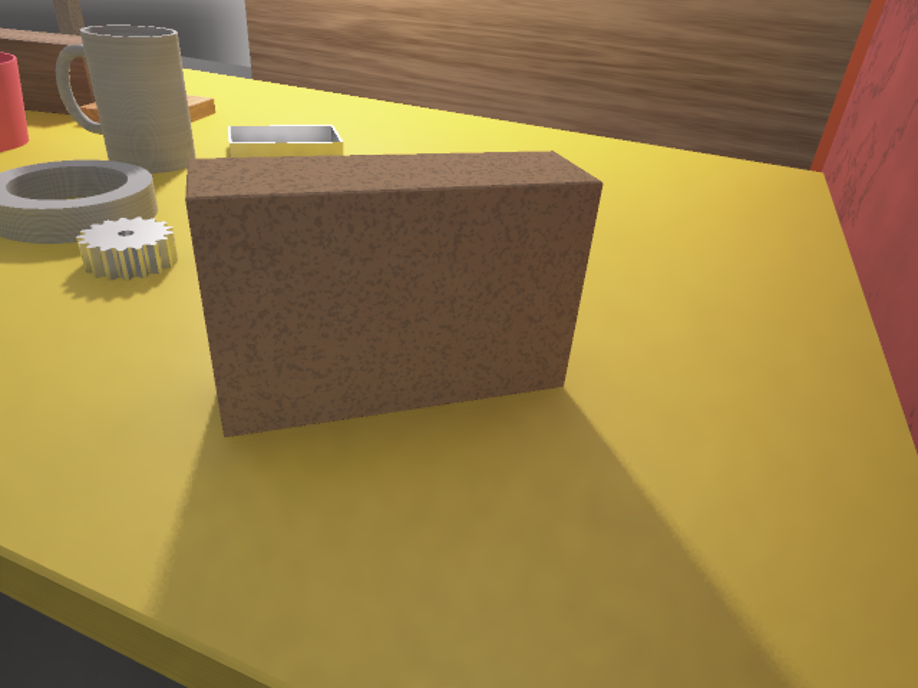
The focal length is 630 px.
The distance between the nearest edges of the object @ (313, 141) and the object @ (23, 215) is 11 cm.
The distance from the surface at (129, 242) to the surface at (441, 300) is 23 cm.
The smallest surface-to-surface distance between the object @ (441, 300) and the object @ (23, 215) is 20 cm.
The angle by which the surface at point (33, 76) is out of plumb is 0°.
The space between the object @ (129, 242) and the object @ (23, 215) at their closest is 2 cm.
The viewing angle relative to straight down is 58°.
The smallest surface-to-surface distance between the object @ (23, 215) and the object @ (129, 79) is 5 cm.
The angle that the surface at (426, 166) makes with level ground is 0°.
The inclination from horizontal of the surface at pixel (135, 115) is 90°.
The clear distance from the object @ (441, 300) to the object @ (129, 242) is 12 cm.
